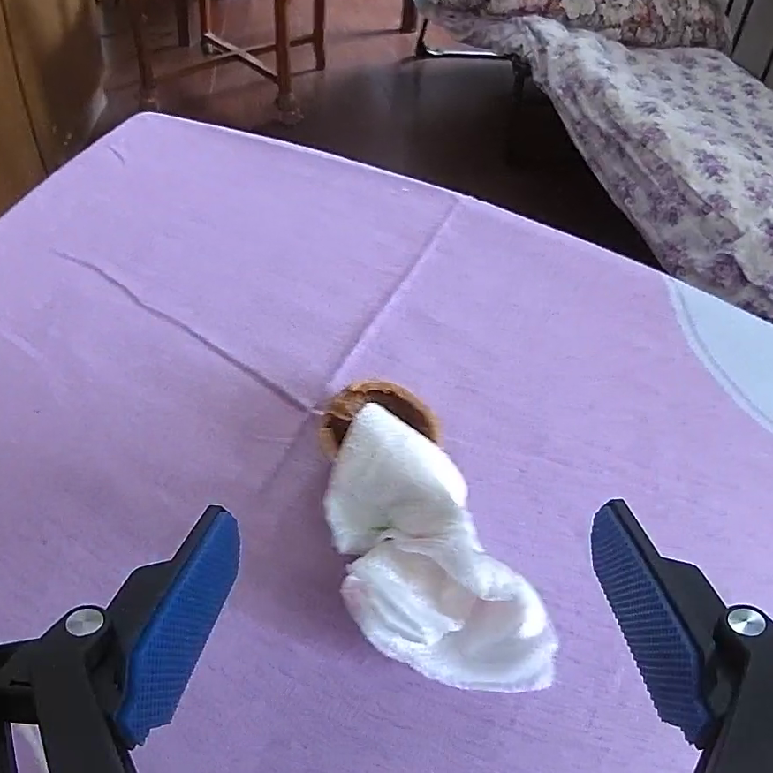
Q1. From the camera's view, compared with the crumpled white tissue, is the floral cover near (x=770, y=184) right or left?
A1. right

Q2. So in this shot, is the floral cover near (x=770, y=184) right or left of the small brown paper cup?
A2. right

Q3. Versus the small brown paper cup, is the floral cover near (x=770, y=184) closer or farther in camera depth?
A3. farther

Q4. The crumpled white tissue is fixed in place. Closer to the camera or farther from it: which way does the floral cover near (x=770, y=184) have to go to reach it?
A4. closer

